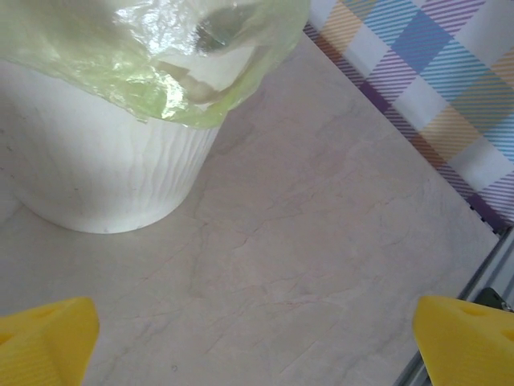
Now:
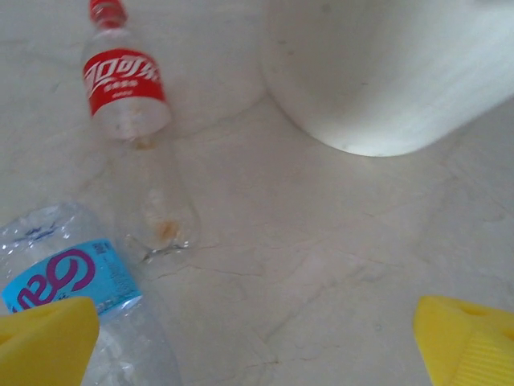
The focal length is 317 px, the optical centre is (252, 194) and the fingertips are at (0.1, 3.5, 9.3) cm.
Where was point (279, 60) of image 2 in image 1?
[11, 180]
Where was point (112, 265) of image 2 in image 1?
out of view
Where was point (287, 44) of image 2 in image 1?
[5, 169]
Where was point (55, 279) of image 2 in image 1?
out of view
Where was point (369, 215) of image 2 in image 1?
[143, 278]
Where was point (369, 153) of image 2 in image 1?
[130, 228]
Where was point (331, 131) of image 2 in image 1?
[85, 223]
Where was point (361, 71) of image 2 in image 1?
[66, 182]
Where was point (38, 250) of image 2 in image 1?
out of view
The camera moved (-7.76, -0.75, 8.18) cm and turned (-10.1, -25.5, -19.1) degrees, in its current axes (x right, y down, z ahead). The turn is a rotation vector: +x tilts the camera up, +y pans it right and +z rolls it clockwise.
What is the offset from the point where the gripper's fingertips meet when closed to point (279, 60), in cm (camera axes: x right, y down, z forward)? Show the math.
In image 1: (11, 180)
Lens distortion: small
With the camera's turn undone = (11, 180) rotated by (10.1, 25.5, 19.1) degrees = (202, 85)
Disparity in x = 202 − 279 = -77 px
Pixels from centre = 202 − 252 = -50 px
Depth = (focal length × move right − pixels from centre × move ahead) ÷ disparity = (317 × (-7.76) − (-50) × 8.18) ÷ (-77) = (-2459.92 − (-409)) ÷ (-77) = -2050.92 ÷ (-77) = 26.6 cm
Right of the camera = (x − centre x) × depth ÷ focal length = (279 − 252) × 26.6 ÷ 317 = 2.3 cm
Down from the camera = (y − centre y) × depth ÷ focal length = (60 − 194) × 26.6 ÷ 317 = -11.2 cm
From the fingertips = (right, down, depth) − fingertips = (2.3, -11.2, 26.6) − (0.1, 3.5, 9.3) = (2.2, -14.7, 17.3) cm
Between the fingers? no
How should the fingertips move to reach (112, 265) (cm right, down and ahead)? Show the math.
In image 1: out of view, so can't triangulate
Depth ≈ 20.8 cm
Right of the camera ≈ -9.3 cm
Down from the camera ≈ 4.8 cm
From the fingertips = (right, down, depth) − fingertips = (-9.3, 4.8, 20.8) − (0.1, 3.5, 9.3) = (-9.4, 1.3, 11.5) cm
Between the fingers? no
